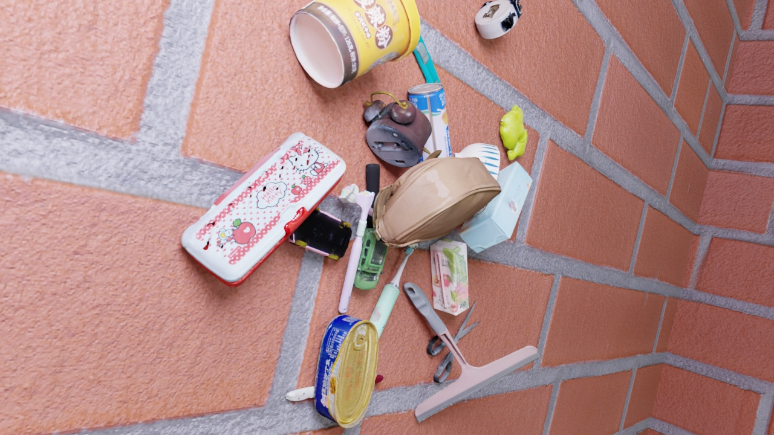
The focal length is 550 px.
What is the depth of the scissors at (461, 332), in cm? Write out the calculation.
Opposite edges: (476, 303), (433, 378)
Real size parallel to the image plane ≈ 16.1 cm
Size in pixels = √((476 − 433)² + (378 − 303)²) = 86 px
Distance = focal length × real size ÷ size in pixels = 550 × 16.1 ÷ 86 = 103.0 cm
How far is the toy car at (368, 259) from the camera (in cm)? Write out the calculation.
Opposite edges: (373, 228), (360, 289)
Real size parallel to the image plane ≈ 8.8 cm
Size in pixels = √((373 − 360)² + (289 − 228)²) = 62 px
Distance = focal length × real size ÷ size in pixels = 550 × 8.8 ÷ 62 = 78.1 cm
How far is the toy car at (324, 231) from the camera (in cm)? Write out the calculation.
Opposite edges: (296, 228), (346, 249)
Real size parallel to the image plane ≈ 6.9 cm
Size in pixels = √((346 − 296)² + (249 − 228)²) = 54 px
Distance = focal length × real size ÷ size in pixels = 550 × 6.9 ÷ 54 = 70.3 cm
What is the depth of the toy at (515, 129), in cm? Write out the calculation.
Opposite edges: (511, 108), (522, 155)
Real size parallel to the image plane ≈ 9.2 cm
Size in pixels = √((522 − 511)² + (155 − 108)²) = 48 px
Distance = focal length × real size ÷ size in pixels = 550 × 9.2 ÷ 48 = 105.4 cm
